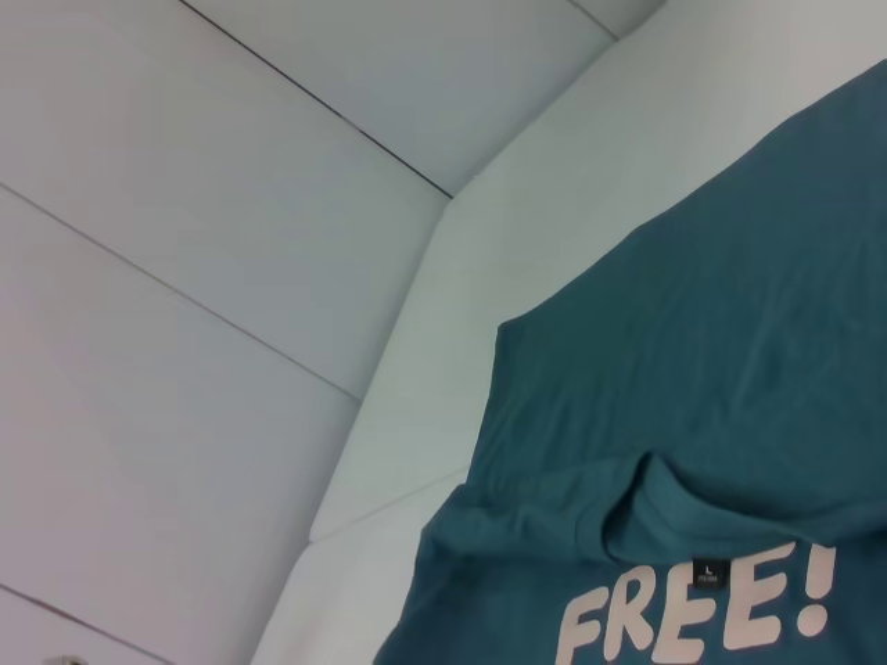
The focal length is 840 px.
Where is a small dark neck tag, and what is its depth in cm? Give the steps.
Position in the image: (707, 571)
Endpoints: (693, 574), (729, 574)
Size in pixels = 729 - 693 = 36 px
Physical size ≈ 1.7 cm
Distance from the camera = focal length · physical size / size in pixels = 840 · 1.7 / 36 = 39.7 cm
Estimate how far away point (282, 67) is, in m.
1.20
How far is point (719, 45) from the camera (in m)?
0.76
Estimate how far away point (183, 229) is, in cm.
107.7
